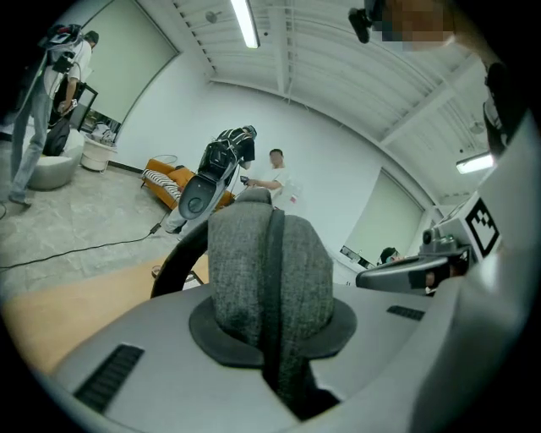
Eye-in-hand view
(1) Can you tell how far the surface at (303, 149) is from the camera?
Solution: That's 177 cm.
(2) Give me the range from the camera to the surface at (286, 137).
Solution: Depth: 180 cm.
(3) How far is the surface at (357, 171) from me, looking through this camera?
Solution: It's 166 cm away.
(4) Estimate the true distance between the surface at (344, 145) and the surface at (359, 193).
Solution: The distance is about 79 cm.
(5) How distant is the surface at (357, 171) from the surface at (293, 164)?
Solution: About 100 cm, straight-line.
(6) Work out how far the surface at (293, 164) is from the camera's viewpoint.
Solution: That's 179 cm.
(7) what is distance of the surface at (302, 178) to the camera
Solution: The depth is 178 cm.
